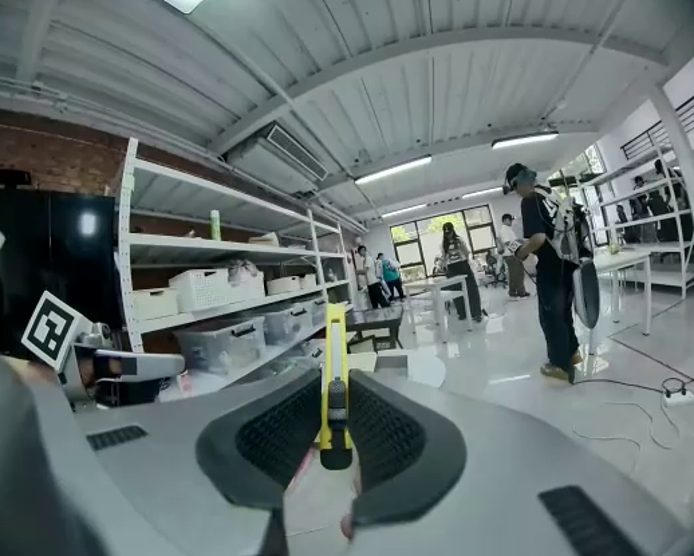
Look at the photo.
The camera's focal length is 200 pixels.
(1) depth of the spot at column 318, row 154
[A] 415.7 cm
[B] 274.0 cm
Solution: [B] 274.0 cm
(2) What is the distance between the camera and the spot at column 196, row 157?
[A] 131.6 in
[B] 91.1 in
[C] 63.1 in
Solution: [C] 63.1 in
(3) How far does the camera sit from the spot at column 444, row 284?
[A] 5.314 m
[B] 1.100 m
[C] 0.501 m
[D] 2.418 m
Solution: [D] 2.418 m
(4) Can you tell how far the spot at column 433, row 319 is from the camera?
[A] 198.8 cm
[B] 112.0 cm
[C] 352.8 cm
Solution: [C] 352.8 cm
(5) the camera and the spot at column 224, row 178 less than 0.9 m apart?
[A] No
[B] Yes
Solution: [A] No
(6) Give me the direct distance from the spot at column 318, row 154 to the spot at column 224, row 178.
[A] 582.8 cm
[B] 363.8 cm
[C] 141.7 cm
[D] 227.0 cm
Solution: [C] 141.7 cm
